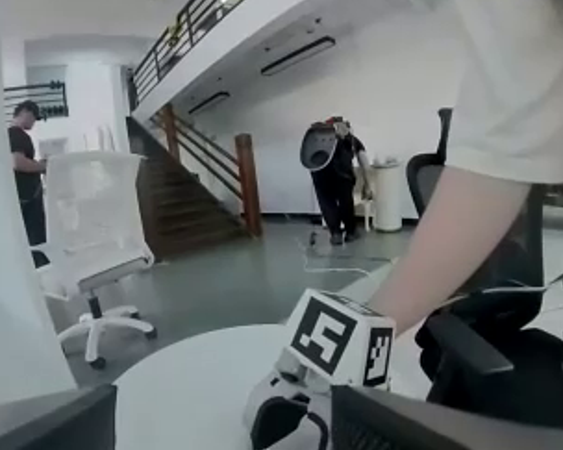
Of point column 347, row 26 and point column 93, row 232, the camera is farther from point column 347, row 26.
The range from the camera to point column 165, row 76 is 14 feet.
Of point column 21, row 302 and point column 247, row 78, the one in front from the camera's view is point column 21, row 302.
